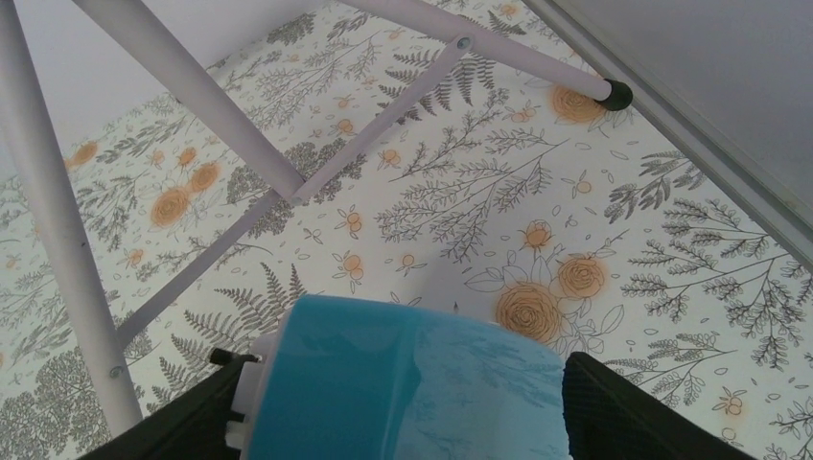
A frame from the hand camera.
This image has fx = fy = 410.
gripper has to go left to reach the stand leg at (24, 112)? Yes
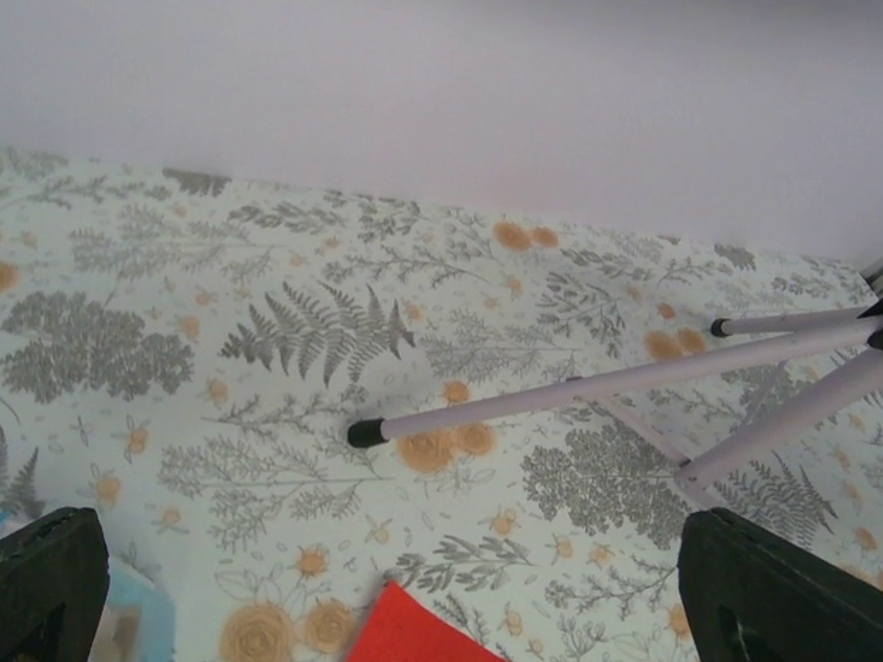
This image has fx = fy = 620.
gripper has to go left to reach the red page? No
